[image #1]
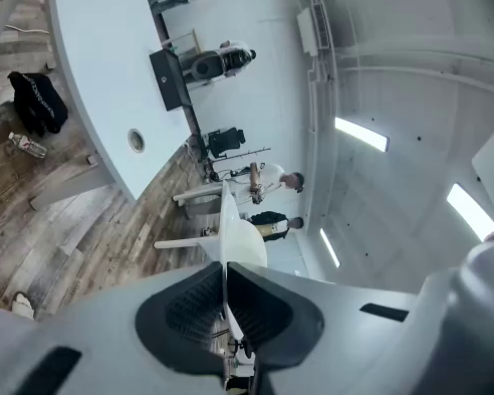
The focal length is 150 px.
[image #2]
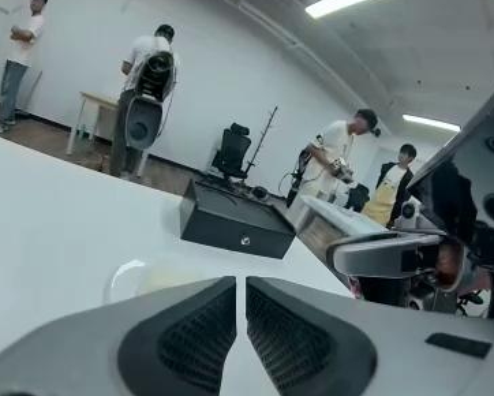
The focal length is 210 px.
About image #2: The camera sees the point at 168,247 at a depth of 13.0 inches.
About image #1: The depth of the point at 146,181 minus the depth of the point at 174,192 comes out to -61.0 inches.
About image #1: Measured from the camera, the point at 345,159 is 146.6 inches away.
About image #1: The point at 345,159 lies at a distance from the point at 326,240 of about 88.5 inches.
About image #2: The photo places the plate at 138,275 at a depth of 9.8 inches.
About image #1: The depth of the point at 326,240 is 158.6 inches.
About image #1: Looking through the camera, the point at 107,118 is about 8.3 inches away.
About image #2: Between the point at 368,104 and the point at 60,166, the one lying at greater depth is the point at 368,104.
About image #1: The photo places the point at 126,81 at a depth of 10.1 inches.
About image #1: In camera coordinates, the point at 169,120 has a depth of 19.5 inches.
